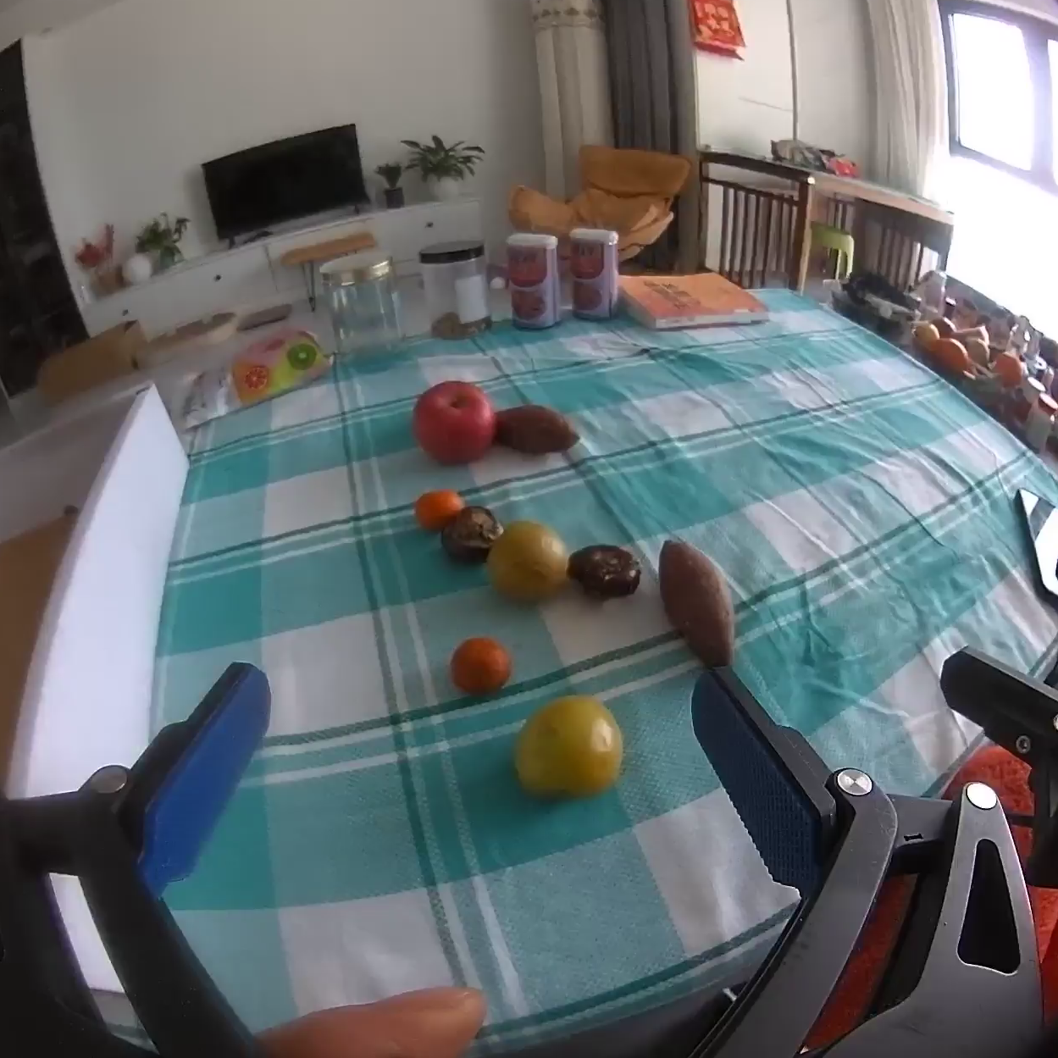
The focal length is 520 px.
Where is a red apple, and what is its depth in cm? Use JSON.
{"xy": [452, 417], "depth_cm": 39.8}
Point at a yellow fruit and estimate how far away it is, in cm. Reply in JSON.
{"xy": [570, 745], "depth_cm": 20.7}
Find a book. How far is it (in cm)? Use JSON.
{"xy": [664, 301], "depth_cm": 63.1}
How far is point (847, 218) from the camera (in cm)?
209.0
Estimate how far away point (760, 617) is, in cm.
28.6
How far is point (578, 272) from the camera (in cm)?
62.1
